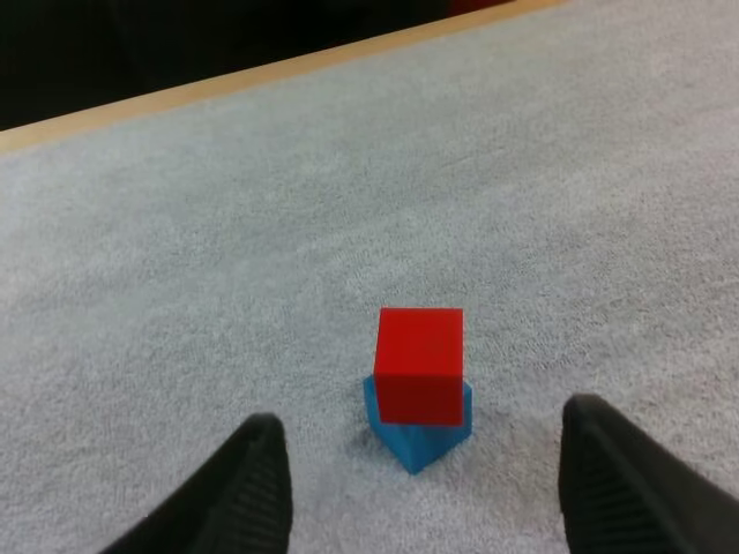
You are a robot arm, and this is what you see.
> I need the actual distance from pixel (696,292) to pixel (350,201), not the on-screen one.
[A] 6.4 inches
[B] 9.6 inches
[A]
> Give me the direct distance from pixel (174,251) to pixel (186,240).
0.3 inches.
> How much distance separates the camera from pixel (350,201)?
[A] 13.7 inches
[B] 8.1 inches
[A]
> Less than 6.7 inches between the lens and pixel (446,204)?
[A] Yes
[B] No
[B]
> How far off is pixel (36,468) from pixel (564,174)?
[A] 7.1 inches
[B] 10.2 inches
[B]
> the depth at pixel (564,174)?
[A] 29.7 inches
[B] 13.6 inches
[B]
